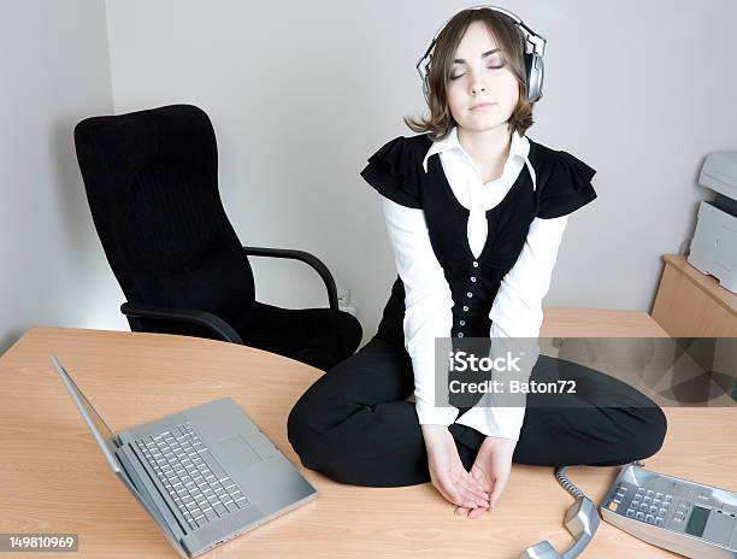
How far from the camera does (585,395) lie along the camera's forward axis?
110 centimetres

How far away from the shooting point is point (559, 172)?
128 centimetres

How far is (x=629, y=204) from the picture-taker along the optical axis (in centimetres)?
214

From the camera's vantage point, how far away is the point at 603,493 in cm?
99

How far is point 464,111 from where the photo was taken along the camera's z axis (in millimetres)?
1225

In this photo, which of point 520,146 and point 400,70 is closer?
point 520,146

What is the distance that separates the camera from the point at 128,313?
1.58m

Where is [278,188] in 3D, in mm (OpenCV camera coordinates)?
(-307, -311, 2213)

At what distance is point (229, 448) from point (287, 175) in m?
1.31

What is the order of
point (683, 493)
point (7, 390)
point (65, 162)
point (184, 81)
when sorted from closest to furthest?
point (683, 493), point (7, 390), point (65, 162), point (184, 81)

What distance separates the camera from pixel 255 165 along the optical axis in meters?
2.19

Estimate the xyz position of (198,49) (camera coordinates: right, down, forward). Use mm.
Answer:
(-539, -726, 2045)

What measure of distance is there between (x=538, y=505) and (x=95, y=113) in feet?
5.54

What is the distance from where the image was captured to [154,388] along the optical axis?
4.00 feet

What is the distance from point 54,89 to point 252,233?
0.79 m

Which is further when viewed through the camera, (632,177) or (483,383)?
(632,177)

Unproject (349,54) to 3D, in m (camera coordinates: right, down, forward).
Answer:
(-0.06, -0.70, 2.02)

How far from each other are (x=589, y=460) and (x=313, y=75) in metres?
1.49

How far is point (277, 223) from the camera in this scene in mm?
2262

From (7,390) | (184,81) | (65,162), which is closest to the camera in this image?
(7,390)

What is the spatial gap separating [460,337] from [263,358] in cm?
41

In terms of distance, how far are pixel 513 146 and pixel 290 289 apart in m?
1.27

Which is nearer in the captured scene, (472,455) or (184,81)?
(472,455)
